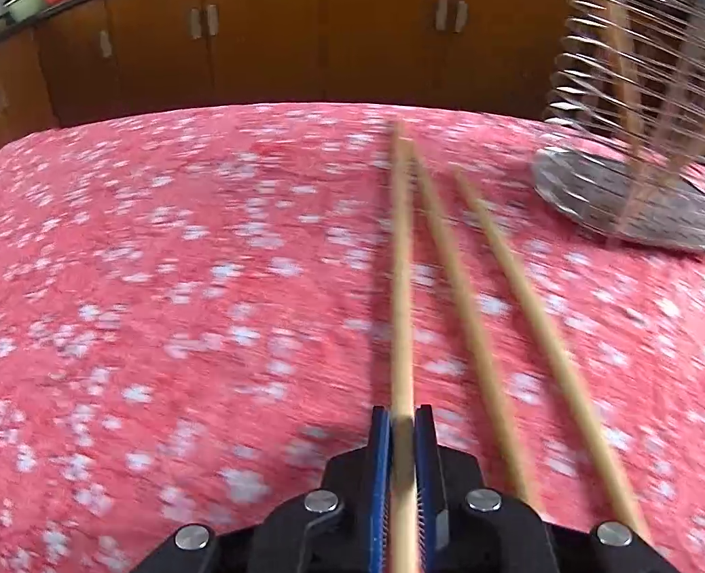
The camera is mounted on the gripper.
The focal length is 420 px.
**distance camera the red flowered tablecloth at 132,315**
16.0 centimetres

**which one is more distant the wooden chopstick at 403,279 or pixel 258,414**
The wooden chopstick at 403,279

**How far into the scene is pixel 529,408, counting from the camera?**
12.9 centimetres

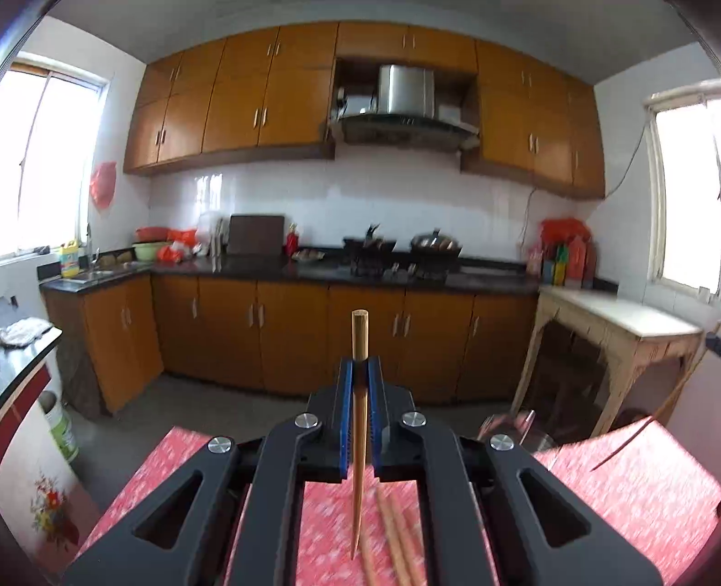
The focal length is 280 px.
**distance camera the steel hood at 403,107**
138.5 centimetres

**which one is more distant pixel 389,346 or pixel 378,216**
Pixel 378,216

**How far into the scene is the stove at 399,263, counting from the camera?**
162.5 centimetres

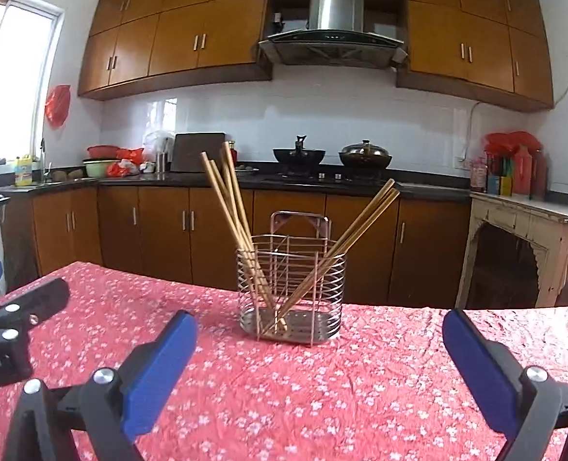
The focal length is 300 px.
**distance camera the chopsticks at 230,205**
40.6 centimetres

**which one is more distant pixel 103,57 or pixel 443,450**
Pixel 103,57

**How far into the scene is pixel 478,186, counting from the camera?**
171.6 centimetres

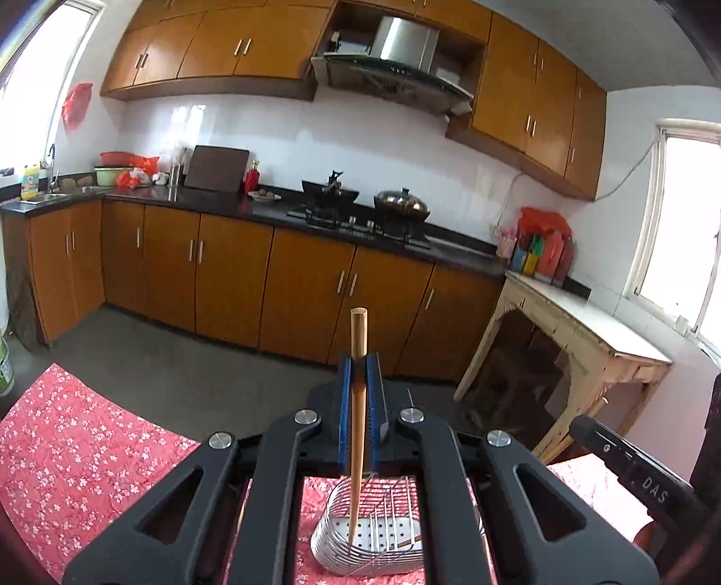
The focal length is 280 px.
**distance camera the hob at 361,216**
147.3 centimetres

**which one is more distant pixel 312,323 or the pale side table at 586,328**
Pixel 312,323

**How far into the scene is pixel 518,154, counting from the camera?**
129.7 centimetres

